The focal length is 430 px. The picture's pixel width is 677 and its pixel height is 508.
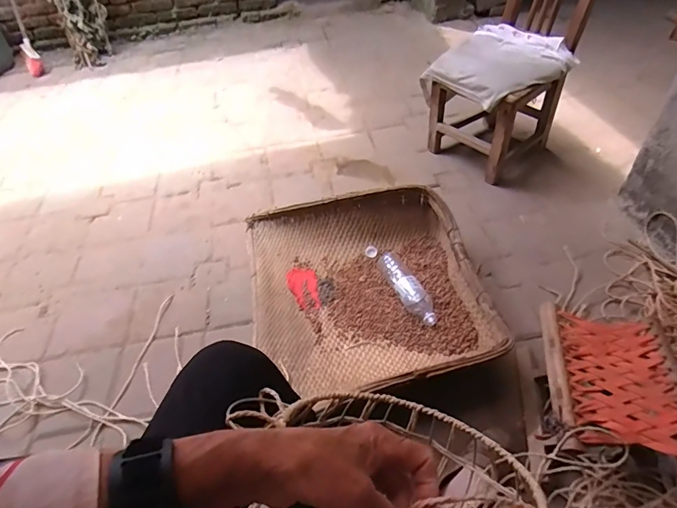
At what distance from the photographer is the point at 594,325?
2.719ft

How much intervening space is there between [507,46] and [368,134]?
22.95 inches

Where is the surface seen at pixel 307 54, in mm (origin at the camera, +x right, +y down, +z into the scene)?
(-173, -1126, 2431)

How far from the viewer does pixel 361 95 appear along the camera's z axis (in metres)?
2.001

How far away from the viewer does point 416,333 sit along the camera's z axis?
3.364 ft

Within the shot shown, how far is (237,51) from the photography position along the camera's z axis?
2.551m

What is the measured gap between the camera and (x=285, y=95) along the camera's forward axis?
2.063m

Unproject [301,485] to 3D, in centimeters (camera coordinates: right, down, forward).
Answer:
(-2.3, 14.4, 26.9)

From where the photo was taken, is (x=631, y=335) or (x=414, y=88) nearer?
(x=631, y=335)

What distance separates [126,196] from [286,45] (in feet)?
5.003

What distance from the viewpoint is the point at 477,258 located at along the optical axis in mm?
1237

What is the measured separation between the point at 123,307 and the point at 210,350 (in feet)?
2.743

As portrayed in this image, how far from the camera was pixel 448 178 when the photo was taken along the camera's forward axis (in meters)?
1.497

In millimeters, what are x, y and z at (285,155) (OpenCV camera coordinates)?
(-205, -383, 1680)

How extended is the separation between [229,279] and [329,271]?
287mm

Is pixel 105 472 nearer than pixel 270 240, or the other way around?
pixel 105 472

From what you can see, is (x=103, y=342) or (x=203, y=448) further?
(x=103, y=342)

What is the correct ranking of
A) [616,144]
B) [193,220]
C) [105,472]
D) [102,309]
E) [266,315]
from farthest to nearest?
[616,144], [193,220], [102,309], [266,315], [105,472]

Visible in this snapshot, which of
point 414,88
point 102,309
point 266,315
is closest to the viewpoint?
point 266,315

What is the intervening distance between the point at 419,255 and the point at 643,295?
557 mm

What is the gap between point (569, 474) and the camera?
30.90 inches

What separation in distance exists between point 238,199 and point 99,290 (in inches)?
20.62

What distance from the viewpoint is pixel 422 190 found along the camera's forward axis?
3.976ft
